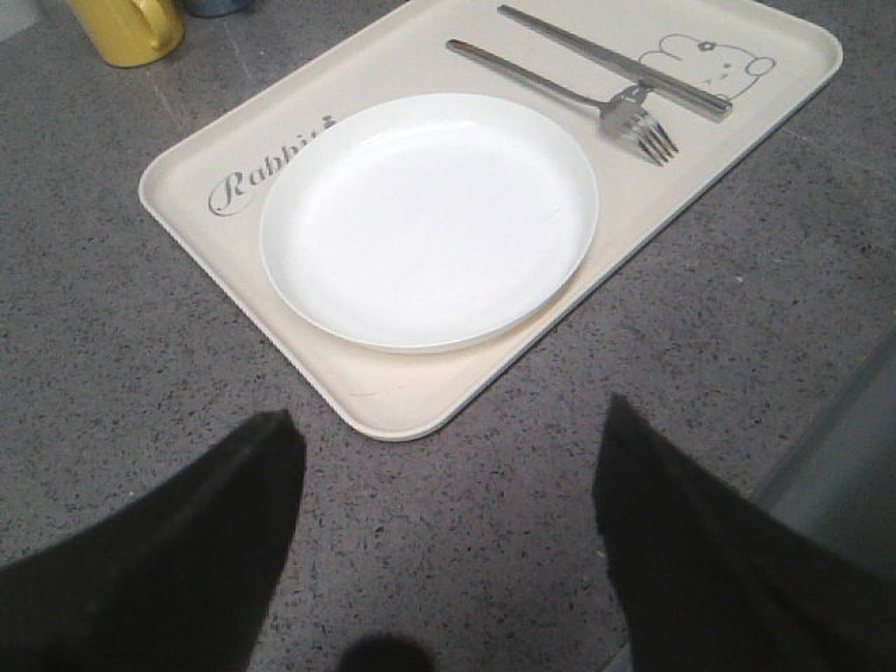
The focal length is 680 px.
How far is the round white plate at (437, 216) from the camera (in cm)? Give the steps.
Actual size ≈ 18.1 cm
Edge pixels: (261, 250), (597, 194)
Apparent size = √((597 - 261)² + (250 - 194)²) = 341 px
Distance = focal length × actual size / apparent size = 680 × 18.1 / 341 = 36.1 cm
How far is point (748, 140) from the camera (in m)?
0.389
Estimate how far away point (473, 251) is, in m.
0.369
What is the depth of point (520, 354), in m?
0.333
